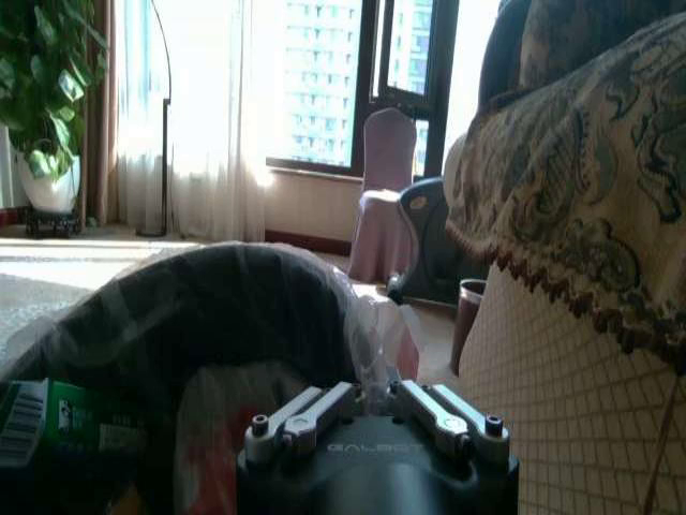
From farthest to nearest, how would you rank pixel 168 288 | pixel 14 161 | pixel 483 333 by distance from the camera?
pixel 14 161 → pixel 483 333 → pixel 168 288

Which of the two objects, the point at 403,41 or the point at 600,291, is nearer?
the point at 600,291

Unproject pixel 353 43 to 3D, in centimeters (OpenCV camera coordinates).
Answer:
(5.3, -133.3, 278.9)

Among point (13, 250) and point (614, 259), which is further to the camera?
point (13, 250)

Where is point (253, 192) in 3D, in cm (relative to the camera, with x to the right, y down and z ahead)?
(-75.0, -43.3, 279.8)

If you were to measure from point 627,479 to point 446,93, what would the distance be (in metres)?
2.619

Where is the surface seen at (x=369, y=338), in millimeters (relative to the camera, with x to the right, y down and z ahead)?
(14, 35, 218)

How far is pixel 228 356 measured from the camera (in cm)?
23.8

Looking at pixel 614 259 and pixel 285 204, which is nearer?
pixel 614 259

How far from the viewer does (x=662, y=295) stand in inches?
7.96

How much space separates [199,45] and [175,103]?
15.68 inches

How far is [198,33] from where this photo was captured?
2.717m

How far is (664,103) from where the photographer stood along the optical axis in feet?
0.752

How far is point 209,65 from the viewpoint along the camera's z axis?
2.732 metres

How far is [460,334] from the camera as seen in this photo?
128.3cm

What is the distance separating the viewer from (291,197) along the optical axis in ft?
9.356

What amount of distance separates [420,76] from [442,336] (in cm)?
178.4

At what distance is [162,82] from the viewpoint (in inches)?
110.99

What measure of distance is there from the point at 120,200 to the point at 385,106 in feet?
7.706

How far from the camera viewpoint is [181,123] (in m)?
2.819

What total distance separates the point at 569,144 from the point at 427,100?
2638mm

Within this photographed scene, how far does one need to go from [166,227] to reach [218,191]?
0.503m

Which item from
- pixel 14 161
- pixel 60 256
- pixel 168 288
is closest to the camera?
pixel 168 288
